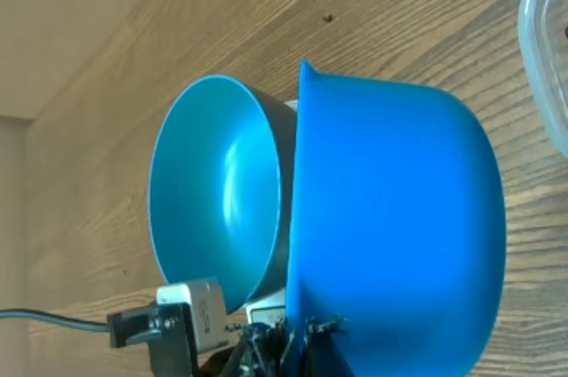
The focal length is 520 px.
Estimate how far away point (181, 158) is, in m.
0.422
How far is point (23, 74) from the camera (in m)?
0.834
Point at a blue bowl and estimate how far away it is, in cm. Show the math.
Position in the image: (396, 267)
Endpoints: (292, 227), (505, 240)
Size in the image = √((505 − 292)² + (240 − 227)²) = 213 px
True size ≈ 4.0 cm
Distance from the camera = focal length × true size / size in the image = 520 × 4.0 / 213 = 9.8 cm
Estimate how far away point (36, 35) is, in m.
0.734
